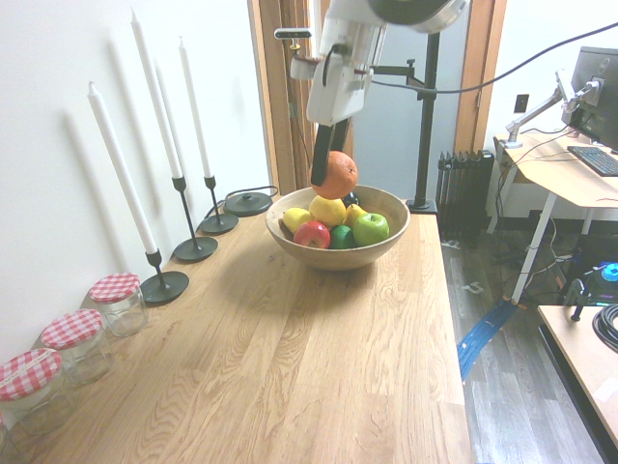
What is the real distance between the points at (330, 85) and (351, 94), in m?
0.087
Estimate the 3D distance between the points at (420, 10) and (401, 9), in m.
0.019
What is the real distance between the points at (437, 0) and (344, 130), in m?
0.255
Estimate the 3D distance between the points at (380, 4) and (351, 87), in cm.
15.2
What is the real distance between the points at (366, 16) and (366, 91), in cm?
15.6
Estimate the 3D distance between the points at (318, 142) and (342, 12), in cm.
16.7
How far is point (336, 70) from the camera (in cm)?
46.6
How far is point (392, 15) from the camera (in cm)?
40.1
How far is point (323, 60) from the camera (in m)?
0.472
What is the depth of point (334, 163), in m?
0.639
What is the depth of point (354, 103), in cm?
58.4
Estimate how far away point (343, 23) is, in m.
0.488
